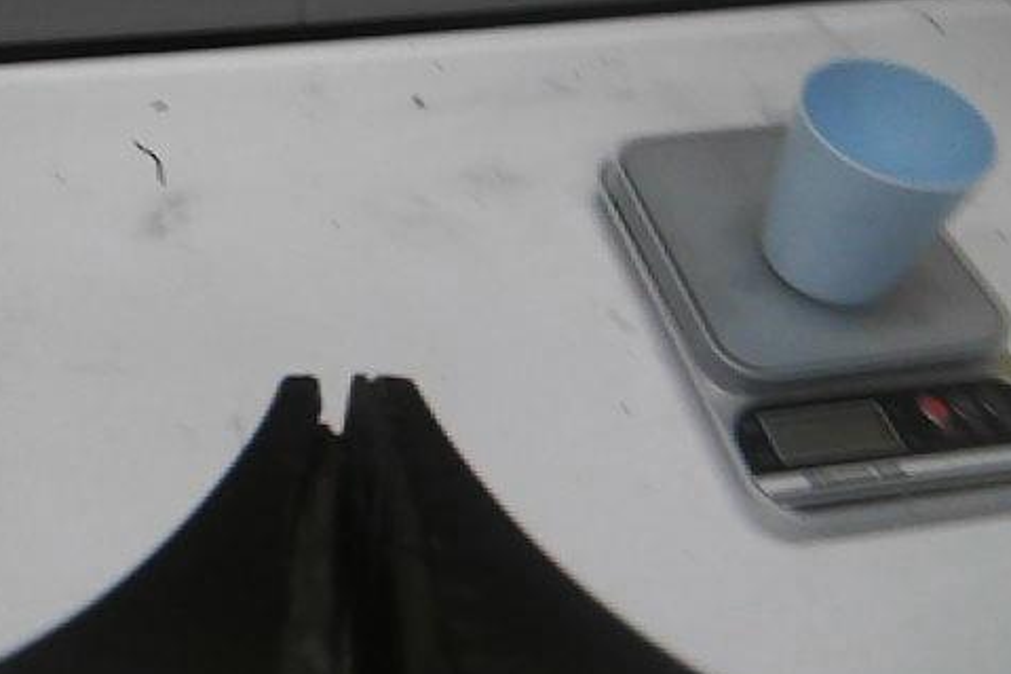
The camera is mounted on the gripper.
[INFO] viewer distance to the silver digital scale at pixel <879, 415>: 43 centimetres.
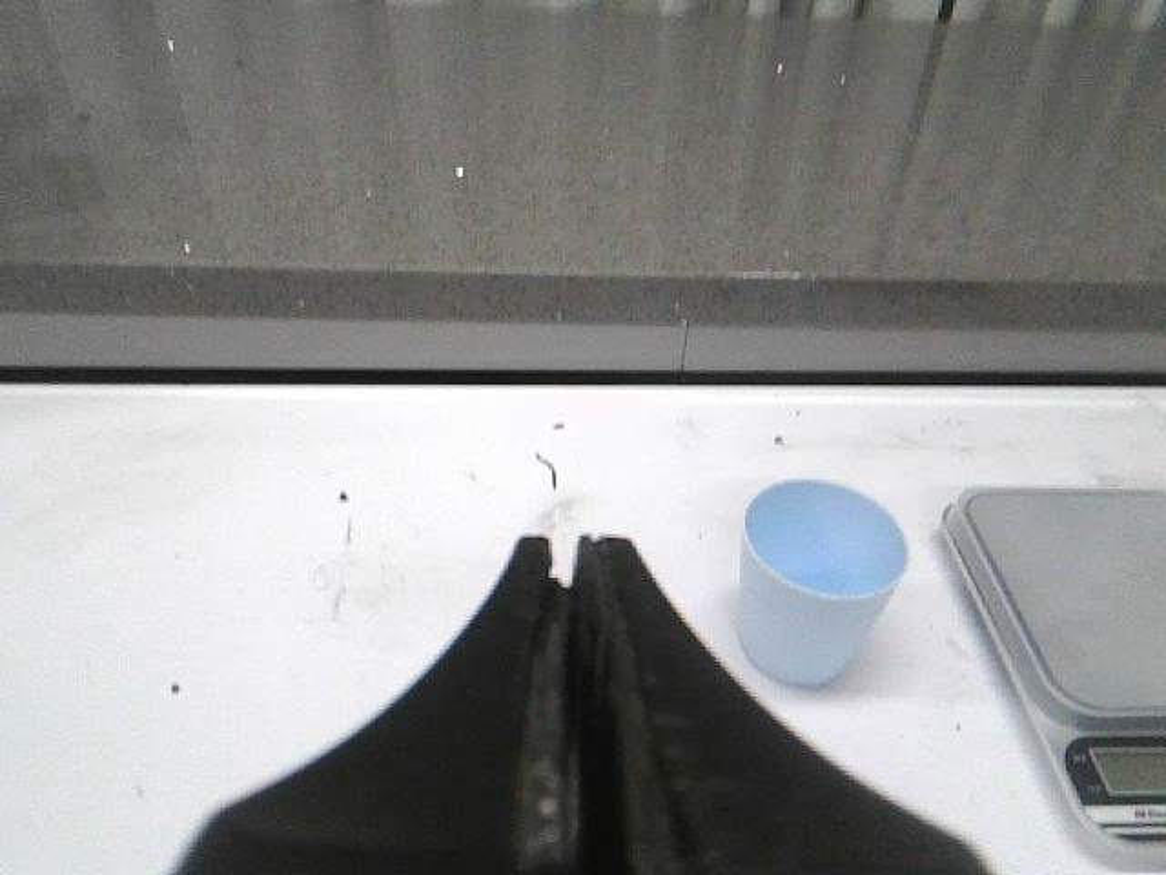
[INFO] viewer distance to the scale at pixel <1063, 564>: 47 centimetres.
